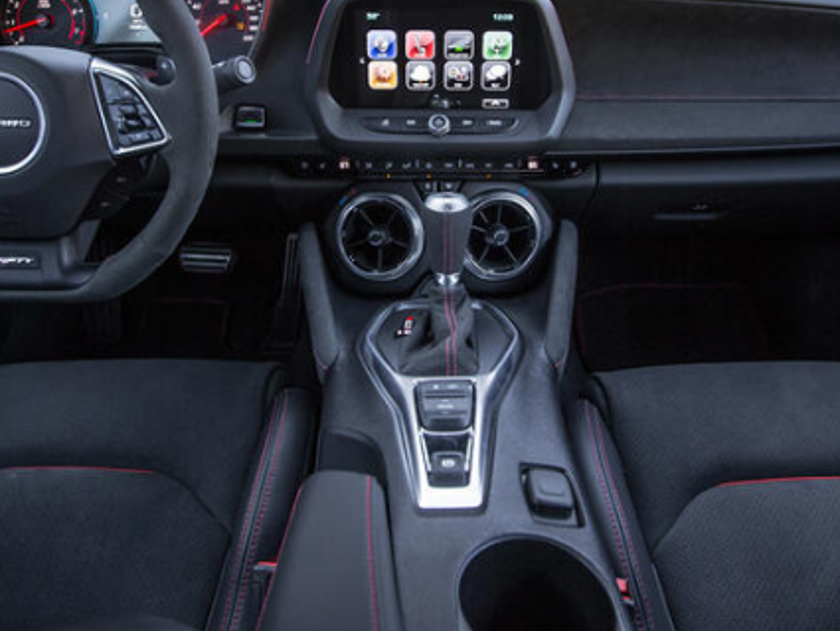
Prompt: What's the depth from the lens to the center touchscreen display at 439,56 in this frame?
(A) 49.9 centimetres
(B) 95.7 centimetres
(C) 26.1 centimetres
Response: B

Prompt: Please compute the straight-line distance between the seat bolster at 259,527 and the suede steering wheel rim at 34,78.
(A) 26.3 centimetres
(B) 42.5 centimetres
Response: B

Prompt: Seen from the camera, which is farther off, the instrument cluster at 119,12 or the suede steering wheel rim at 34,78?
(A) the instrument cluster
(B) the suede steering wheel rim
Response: A

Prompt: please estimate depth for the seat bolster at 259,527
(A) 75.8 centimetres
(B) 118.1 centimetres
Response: A

